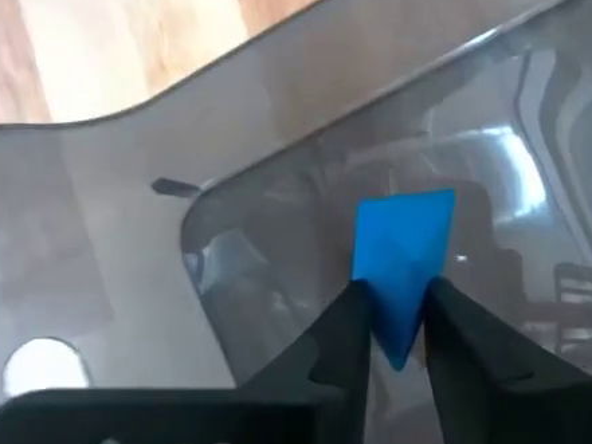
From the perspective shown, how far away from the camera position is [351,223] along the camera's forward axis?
0.144 meters

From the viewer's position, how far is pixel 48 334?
0.184 meters

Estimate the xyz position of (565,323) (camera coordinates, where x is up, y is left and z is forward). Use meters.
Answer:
(-0.031, -0.082, 0.122)

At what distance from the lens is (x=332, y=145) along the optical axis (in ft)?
0.480

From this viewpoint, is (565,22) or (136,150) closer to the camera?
(565,22)

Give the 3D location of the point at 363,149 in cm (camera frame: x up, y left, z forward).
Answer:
(2.4, -2.2, 14.3)

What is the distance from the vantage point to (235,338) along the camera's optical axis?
0.158 metres

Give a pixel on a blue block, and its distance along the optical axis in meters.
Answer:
(403, 255), 0.097 meters

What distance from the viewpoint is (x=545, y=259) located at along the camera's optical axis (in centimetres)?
12.4

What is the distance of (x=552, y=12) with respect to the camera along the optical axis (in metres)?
0.124

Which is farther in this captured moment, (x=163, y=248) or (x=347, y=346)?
(x=163, y=248)

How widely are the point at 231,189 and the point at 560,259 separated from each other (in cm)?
11.1

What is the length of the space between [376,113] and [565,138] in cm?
5.9

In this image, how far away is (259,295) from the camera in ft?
0.508

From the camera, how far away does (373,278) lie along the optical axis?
3.93 inches

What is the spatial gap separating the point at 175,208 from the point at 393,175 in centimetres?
8.1

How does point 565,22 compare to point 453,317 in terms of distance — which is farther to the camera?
point 565,22
